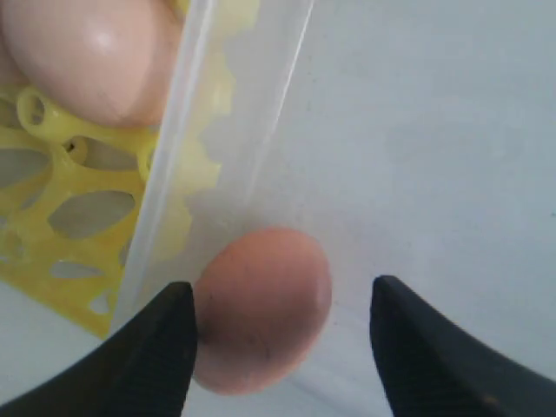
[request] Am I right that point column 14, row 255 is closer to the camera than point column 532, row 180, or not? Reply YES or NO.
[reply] NO
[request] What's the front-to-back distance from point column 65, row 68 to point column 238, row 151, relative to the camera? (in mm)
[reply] 53 millimeters more distance.
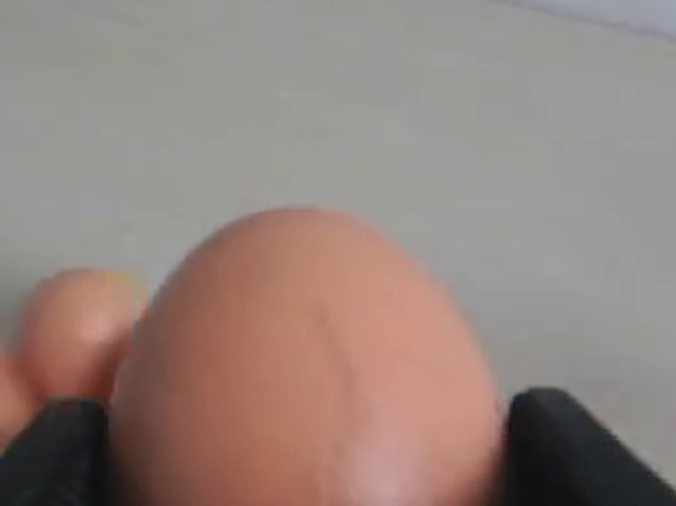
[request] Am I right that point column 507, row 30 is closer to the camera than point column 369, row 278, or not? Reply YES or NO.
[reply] NO
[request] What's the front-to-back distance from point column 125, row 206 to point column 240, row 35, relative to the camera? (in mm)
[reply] 93 millimeters more distance.
